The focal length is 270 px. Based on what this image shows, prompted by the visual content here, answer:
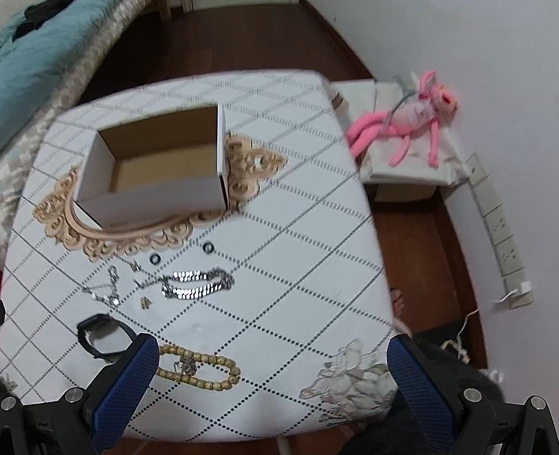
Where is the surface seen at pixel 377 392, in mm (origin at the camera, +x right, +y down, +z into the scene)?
(108, 174, 241)

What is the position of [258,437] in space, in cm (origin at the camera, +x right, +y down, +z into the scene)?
(-2.0, 21.1, 21.8)

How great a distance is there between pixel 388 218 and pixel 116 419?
34.76 inches

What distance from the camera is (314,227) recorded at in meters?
0.320

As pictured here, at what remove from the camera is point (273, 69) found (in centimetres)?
118.5

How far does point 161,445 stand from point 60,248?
0.584 metres

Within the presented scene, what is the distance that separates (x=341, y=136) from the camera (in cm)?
39.0

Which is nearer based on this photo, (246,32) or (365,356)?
(365,356)

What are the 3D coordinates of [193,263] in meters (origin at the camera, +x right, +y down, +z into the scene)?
(-0.096, 0.039, 0.292)

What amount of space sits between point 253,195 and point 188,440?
29.3 centimetres

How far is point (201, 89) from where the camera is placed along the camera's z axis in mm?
427

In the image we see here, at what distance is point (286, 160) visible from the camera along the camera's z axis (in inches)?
14.22

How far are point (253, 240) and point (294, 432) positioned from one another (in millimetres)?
216

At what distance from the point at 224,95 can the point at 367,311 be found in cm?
39.3

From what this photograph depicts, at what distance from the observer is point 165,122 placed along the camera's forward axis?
319mm

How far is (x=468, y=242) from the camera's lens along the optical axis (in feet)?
2.255

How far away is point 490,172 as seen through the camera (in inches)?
22.20

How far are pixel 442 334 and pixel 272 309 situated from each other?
666mm

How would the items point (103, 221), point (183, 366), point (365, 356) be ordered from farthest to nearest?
point (103, 221)
point (365, 356)
point (183, 366)

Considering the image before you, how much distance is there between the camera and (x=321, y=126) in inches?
15.63

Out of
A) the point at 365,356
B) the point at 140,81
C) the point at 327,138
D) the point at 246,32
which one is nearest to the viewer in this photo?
the point at 365,356

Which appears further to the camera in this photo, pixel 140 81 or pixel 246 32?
pixel 246 32

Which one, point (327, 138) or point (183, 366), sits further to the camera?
point (327, 138)
